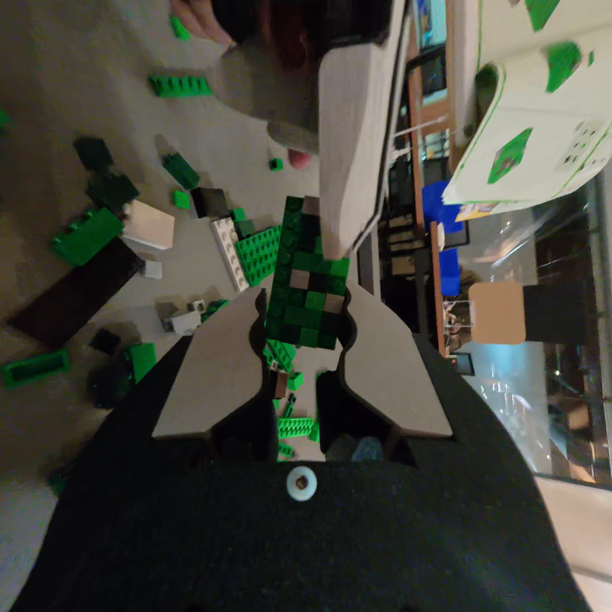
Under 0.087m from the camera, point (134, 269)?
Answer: nope
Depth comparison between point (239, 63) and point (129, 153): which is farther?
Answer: point (129, 153)
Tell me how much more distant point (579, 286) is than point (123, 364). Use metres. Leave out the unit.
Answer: 1.04
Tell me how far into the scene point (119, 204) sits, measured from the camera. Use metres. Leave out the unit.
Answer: 0.11
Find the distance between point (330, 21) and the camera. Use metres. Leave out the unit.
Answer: 0.06
